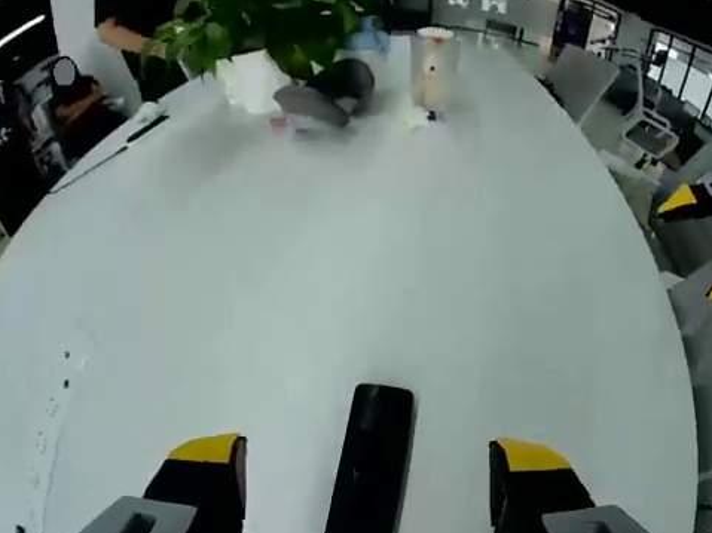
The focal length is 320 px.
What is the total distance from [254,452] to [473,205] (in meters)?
0.296

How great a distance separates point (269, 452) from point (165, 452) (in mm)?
83

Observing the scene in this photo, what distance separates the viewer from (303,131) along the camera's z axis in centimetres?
43.7

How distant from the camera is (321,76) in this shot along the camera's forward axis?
44.4 cm

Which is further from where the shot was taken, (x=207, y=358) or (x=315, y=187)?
(x=315, y=187)

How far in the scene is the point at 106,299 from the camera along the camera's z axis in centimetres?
25.7

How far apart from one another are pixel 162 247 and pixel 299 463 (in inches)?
10.38

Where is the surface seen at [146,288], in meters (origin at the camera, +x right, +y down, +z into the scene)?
(-0.208, 0.018, 0.262)

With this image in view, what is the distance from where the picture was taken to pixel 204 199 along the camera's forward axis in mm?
344

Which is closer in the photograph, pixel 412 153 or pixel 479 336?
pixel 479 336

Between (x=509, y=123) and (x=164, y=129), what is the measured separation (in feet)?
2.226

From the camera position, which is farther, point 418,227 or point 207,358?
point 418,227

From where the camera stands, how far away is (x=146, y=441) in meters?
0.169

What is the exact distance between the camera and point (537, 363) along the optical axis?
0.195 metres

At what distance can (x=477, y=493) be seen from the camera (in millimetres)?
143

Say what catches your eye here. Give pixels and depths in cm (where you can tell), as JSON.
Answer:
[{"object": "wide white desk", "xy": [326, 244], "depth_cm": 28.1}, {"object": "black remote control", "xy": [364, 492], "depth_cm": 14.3}, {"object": "leafy potted plant", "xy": [269, 14]}, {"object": "pale cup", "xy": [434, 66], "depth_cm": 40.7}]

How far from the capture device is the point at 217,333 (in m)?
0.228

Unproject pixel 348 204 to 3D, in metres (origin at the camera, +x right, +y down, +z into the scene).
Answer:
(-0.008, -0.063, 0.315)
